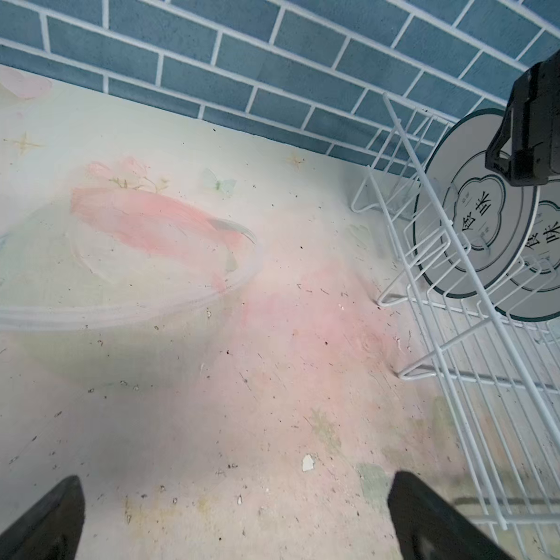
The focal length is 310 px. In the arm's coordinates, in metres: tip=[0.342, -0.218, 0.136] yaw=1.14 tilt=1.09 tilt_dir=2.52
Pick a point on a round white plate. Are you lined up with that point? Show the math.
Round white plate: at (489, 208)
Where the gripper would land, going straight down: (159, 512)
Offset right in the image ≈ 0.286 m
Offset up in the image ≈ 0.245 m
Image right, in the arm's axes = (cos(yaw), sin(yaw)) = (cos(1.14), sin(1.14)) = (0.418, 0.909)
Image up, in the arm's axes = (-sin(yaw), cos(yaw)) = (-0.909, 0.418)
Move = offset right × image right + offset up × image up = 0.286 × (0.418, 0.909) + 0.245 × (-0.909, 0.418) = (-0.103, 0.362) m
New position = tip + move = (0.342, -0.218) + (-0.103, 0.362) = (0.239, 0.144) m
Distance to move = √((-0.103)² + 0.362²) = 0.376 m
Lined up (within 0.02 m)? 0.376 ≥ 0.02, so no
